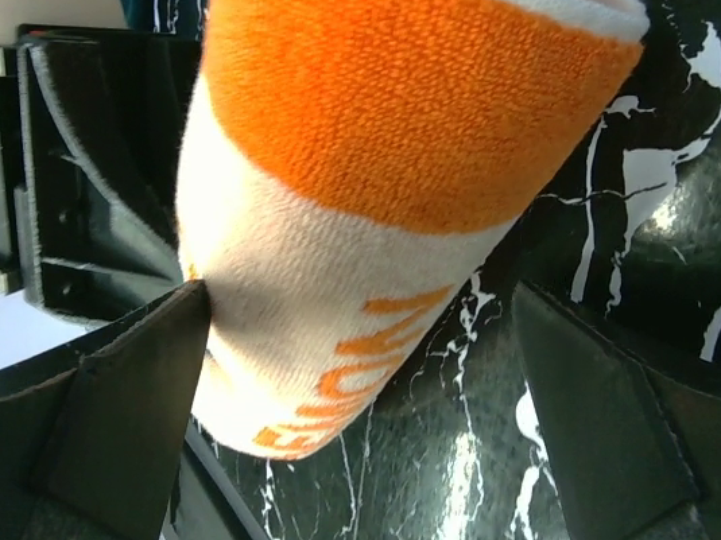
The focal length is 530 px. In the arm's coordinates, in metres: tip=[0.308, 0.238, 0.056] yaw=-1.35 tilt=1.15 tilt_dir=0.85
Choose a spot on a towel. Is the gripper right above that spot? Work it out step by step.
Towel: at (413, 54)
Going straight down, the gripper lands at: (360, 293)
Gap right in the image: about 0.051 m
Gap up in the image: about 0.051 m
Image right, in the arm's axes = (cos(yaw), sin(yaw)) = (cos(-1.35), sin(-1.35)) = (0.219, -0.976)
Image up, in the arm's axes = (-sin(yaw), cos(yaw)) = (0.976, 0.219)
Move = gap right * image right + gap up * image up = 0.051 * (0.219, -0.976) + 0.051 * (0.976, 0.219) = (0.061, -0.039) m
Target = tip + move = (0.308, 0.238) + (0.061, -0.039) = (0.369, 0.199) m
Length of the move = sqrt(0.061^2 + (-0.039)^2) = 0.072 m
Lined up (within 0.02 m)? 0.072 >= 0.02, so no
